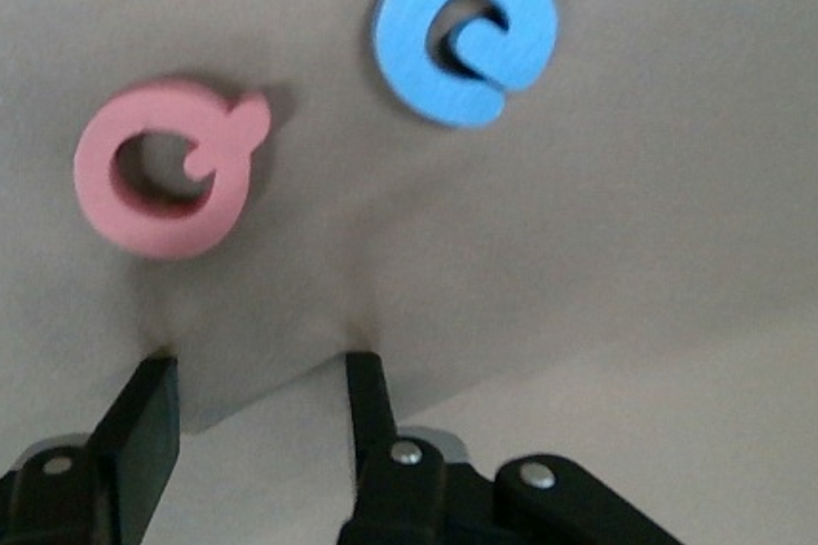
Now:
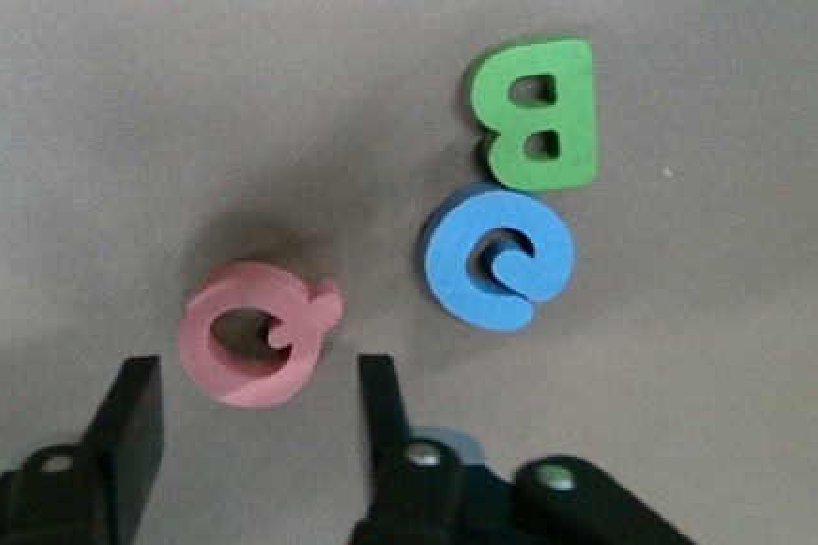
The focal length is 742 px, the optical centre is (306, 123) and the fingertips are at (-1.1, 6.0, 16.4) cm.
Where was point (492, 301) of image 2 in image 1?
[455, 87]
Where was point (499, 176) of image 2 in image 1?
out of view
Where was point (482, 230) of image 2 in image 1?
out of view
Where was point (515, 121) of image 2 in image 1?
out of view
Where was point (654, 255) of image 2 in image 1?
[650, 43]
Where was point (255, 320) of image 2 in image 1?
[171, 153]
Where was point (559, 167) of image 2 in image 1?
out of view
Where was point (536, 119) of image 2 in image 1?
out of view
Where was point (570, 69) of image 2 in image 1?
out of view
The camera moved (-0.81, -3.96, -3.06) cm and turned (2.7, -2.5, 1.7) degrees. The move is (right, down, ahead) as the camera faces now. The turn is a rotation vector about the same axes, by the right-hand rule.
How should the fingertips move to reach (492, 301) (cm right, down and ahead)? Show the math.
In image 1: (455, 87)
Lens distortion: small
Corrected for the turn = (455, 87) rotated by (-2.7, 2.5, -1.7) degrees = (488, 117)
Parallax in y = 117 - 301 = -184 px
Pixels from centre = 117 - 123 = -6 px
Depth = (focal length · move down - pixels from centre · move ahead) / parallax = (742 · (-3.96) - (-6) · (-3.06)) / (-184) = (-2938.32 - 18.36) / (-184) = -2956.68 / (-184) = 16.1 cm
Right of the camera = (x - centre x) · depth / focal length = (492 - 306) · 16.1 / 742 = 4.0 cm
Down from the camera = (y - centre y) · depth / focal length = (301 - 123) · 16.1 / 742 = 3.9 cm
Offset = (right, down, depth) - fingertips = (4.0, 3.9, 16.1) - (-1.1, 6.0, 16.4) = (5.1, -2.1, -0.3) cm
Would closing now pinch that exact spot? no
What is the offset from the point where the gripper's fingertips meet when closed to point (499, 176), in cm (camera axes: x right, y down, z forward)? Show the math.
In image 1: out of view, so can't triangulate
Estimated depth ≈ 15.4 cm
Right of the camera = (x - centre x) · depth / focal length = (499 - 306) · 15.4 / 742 = 4.0 cm
Down from the camera = (y - centre y) · depth / focal length = (176 - 123) · 15.4 / 742 = 1.1 cm
Offset = (right, down, depth) - fingertips = (4.0, 1.1, 15.4) - (-1.1, 6.0, 16.4) = (5.1, -4.9, -1.0) cm
Would closing now pinch that exact spot? no
